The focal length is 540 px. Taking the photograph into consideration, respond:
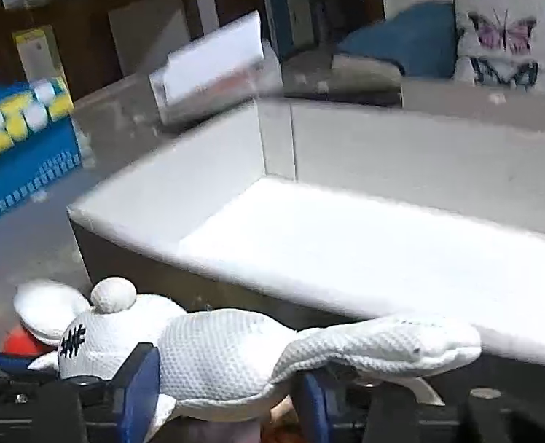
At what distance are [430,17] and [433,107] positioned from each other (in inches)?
46.22

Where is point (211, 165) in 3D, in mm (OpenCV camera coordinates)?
(-45, -42, 397)

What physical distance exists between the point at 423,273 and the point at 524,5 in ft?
4.819

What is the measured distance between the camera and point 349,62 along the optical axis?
4.484 ft

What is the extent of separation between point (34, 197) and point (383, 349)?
1.583ft

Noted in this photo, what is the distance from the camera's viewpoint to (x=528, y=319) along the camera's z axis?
0.886 feet

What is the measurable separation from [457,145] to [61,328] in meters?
0.268

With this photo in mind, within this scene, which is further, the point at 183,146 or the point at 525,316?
the point at 183,146

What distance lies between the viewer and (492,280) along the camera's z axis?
302 mm

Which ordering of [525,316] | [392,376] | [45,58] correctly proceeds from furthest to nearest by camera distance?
[45,58], [525,316], [392,376]

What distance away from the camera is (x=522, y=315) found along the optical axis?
0.275m

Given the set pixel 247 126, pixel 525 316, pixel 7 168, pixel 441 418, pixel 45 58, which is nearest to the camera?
pixel 441 418

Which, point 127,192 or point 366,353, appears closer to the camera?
point 366,353

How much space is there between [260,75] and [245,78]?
0.079 ft

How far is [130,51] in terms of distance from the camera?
2955mm

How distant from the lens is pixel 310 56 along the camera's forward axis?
3.474m

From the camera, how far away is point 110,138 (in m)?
0.624

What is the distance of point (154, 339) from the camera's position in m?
0.157

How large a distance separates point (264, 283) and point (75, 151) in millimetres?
403

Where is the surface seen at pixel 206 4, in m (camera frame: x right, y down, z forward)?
(-0.317, -1.093, 2.563)

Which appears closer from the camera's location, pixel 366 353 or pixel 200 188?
pixel 366 353

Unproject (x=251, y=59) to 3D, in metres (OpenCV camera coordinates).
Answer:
(-0.019, -0.163, 0.527)

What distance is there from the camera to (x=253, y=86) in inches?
21.48
